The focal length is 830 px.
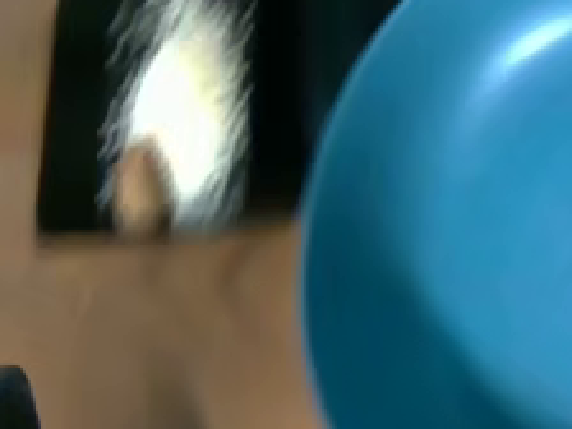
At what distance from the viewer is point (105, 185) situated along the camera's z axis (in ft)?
2.010

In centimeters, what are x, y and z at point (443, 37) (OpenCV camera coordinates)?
(5.7, -6.4, 29.1)

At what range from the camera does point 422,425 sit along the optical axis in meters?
0.285

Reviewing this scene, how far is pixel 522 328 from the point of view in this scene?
0.286 meters

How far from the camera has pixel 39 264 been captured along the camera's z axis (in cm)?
71.0

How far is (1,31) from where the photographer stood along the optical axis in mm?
856

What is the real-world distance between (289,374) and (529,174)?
7.08 inches

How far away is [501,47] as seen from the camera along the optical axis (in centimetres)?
28.5

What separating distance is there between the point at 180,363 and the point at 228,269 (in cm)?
7.2

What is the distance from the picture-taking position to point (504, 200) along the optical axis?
11.72 inches

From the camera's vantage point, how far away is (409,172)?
315 millimetres

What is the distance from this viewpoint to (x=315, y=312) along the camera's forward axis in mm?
303

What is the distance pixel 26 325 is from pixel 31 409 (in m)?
0.646

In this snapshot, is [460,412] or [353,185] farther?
[353,185]

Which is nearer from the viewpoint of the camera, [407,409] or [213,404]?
[407,409]

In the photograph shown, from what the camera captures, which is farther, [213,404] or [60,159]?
[60,159]

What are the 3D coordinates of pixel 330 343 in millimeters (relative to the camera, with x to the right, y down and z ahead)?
(17, 45, 300)

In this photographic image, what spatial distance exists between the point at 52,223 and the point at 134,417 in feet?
0.488

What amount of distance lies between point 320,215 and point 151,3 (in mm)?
318

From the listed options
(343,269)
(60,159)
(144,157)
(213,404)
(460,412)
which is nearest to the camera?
(460,412)

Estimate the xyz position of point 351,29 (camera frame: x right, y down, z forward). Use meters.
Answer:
(0.031, -0.086, 0.381)

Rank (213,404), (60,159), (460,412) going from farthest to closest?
(60,159)
(213,404)
(460,412)

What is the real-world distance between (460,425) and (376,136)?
0.354 ft
